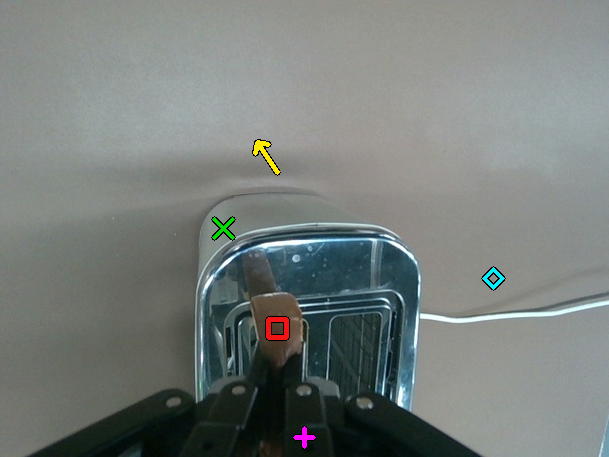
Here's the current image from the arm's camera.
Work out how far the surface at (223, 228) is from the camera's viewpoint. About 28.0 cm
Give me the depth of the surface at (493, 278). About 50.6 cm
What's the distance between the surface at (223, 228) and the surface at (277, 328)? About 14.6 cm
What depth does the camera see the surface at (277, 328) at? About 15.0 cm
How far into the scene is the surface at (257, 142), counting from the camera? About 38.2 cm
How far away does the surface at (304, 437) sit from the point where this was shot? About 9.0 cm
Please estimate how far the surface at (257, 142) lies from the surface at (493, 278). About 36.8 cm
